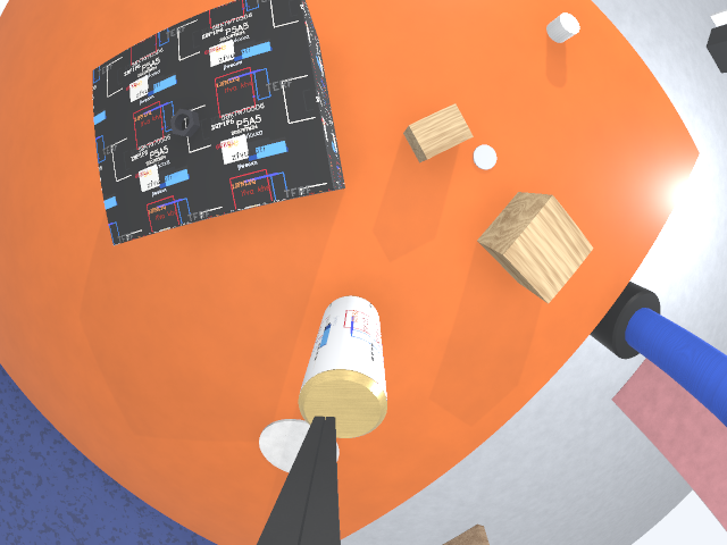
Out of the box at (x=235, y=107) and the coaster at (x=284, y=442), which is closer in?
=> the box
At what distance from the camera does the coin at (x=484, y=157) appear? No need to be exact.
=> 26 centimeters
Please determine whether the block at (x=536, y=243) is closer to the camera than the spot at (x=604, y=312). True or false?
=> true
